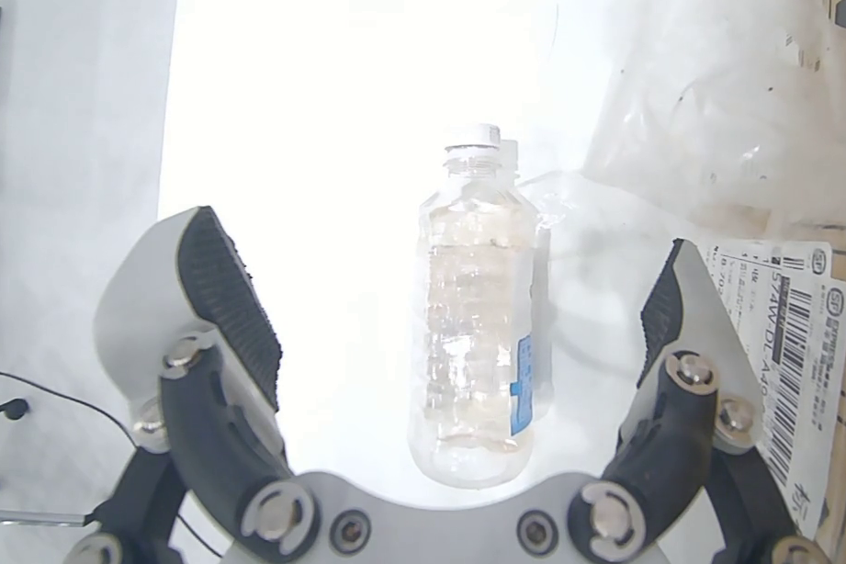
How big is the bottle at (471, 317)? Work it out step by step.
Actual size ≈ 18.5 cm
Edge pixels: (470, 487), (474, 126)
Size in the image = √((474 − 470)² + (487 − 126)²) = 361 px
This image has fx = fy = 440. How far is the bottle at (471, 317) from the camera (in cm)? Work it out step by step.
Depth = focal length × actual size / size in the image = 440 × 18.5 / 361 = 22.5 cm
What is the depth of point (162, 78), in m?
1.05
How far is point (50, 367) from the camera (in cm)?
116.6
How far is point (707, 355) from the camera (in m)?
0.09
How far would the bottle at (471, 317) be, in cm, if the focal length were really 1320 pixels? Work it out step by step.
Depth = focal length × actual size / size in the image = 1320 × 18.5 / 361 = 67.6 cm
